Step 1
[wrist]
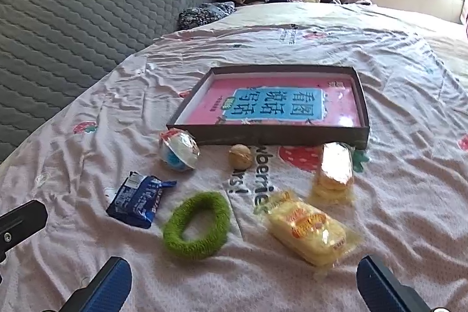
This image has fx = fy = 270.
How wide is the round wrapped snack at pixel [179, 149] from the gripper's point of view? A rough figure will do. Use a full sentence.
Edge to edge, the round wrapped snack at pixel [179, 149] spans 5 cm.
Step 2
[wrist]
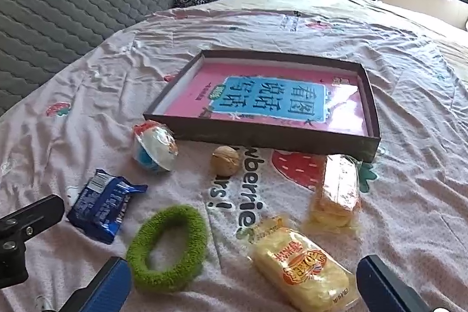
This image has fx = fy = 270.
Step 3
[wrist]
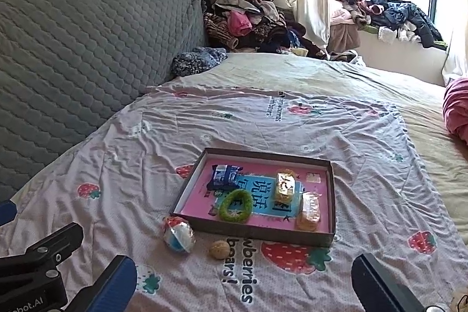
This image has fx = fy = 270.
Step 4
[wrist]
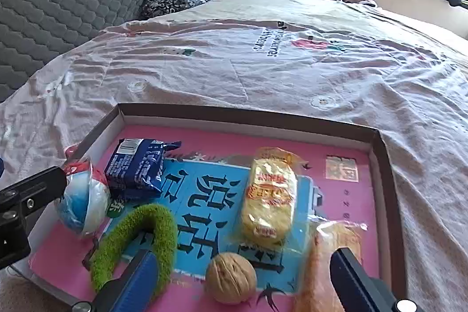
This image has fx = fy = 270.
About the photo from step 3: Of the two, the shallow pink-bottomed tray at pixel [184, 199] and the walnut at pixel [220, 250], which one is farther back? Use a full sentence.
Between the shallow pink-bottomed tray at pixel [184, 199] and the walnut at pixel [220, 250], the greater distance from the camera belongs to the shallow pink-bottomed tray.
